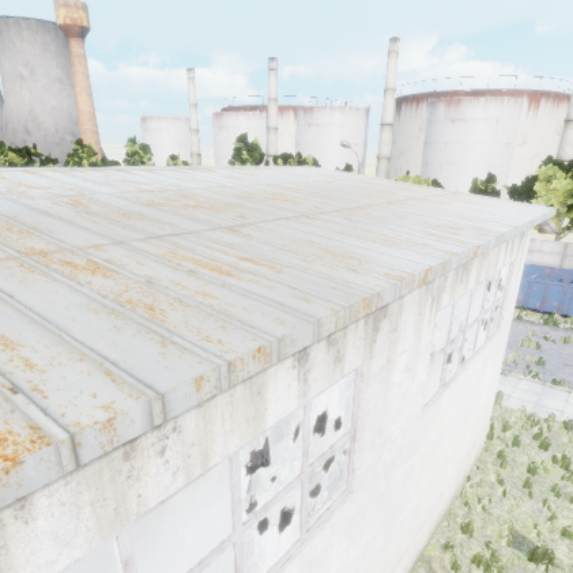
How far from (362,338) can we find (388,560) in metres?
5.69

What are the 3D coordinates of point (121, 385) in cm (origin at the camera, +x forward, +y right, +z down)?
(237, -91, 56)

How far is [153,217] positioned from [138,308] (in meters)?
3.29

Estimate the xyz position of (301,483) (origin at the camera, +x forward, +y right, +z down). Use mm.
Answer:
(4797, 175, 2288)

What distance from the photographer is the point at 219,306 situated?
3.55m

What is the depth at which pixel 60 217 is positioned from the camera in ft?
19.2

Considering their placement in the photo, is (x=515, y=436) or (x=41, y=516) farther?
(x=515, y=436)

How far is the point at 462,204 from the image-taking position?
433 inches

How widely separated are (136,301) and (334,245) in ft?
9.97

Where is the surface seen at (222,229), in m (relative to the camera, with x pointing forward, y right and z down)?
(6.09, -0.87, -0.75)

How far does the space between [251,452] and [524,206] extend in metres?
10.4

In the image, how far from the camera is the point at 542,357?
2088 cm

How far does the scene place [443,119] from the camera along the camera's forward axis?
65.6 meters

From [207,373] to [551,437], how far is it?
1698cm

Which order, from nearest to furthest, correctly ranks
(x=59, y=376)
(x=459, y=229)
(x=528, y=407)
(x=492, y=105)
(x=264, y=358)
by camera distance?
(x=59, y=376) < (x=264, y=358) < (x=459, y=229) < (x=528, y=407) < (x=492, y=105)

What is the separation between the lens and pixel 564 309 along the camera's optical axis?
90.4 feet

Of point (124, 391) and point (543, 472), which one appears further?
point (543, 472)

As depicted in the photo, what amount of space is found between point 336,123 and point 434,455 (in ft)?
247

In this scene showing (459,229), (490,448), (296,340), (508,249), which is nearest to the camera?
(296,340)

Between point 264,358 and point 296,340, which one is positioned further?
point 296,340

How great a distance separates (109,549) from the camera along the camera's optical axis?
407 inches

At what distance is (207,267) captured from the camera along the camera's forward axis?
4474mm

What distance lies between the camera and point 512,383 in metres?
19.2
